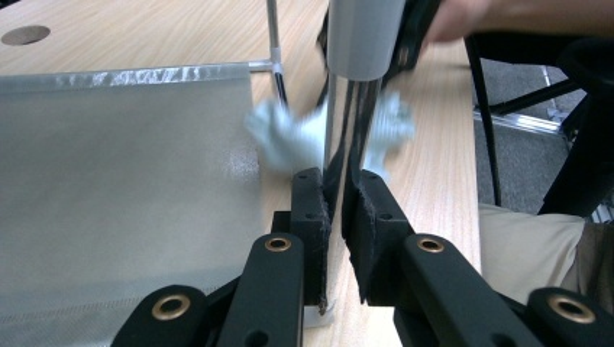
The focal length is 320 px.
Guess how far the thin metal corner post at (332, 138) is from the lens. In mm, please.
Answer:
80 millimeters
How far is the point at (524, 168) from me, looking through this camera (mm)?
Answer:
1126 millimeters
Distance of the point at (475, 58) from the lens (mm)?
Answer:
373 millimeters
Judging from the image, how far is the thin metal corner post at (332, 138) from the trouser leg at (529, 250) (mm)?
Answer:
307 millimeters
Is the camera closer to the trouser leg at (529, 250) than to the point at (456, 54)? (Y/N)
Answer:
Y
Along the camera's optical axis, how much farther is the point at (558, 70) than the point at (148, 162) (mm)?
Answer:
1298 millimeters
